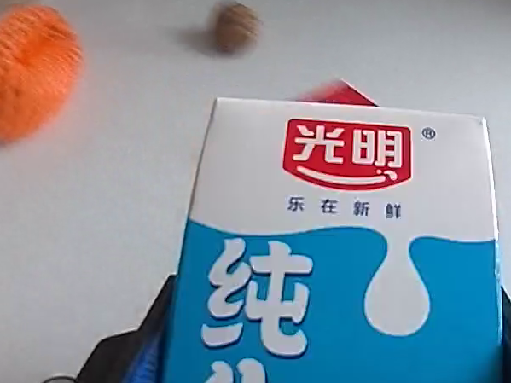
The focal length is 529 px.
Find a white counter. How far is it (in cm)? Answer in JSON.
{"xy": [510, 53], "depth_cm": 39.2}
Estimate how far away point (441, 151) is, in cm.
10.6
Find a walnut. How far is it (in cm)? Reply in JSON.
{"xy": [237, 27], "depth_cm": 33.7}
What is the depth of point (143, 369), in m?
0.080
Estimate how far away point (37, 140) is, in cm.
28.3
